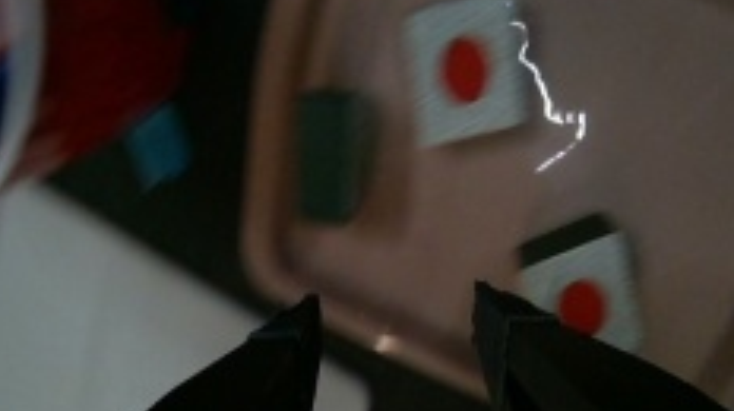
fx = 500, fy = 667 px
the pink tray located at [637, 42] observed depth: 8 in.
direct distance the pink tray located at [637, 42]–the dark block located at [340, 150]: 5 in.
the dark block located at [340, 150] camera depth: 9 in.
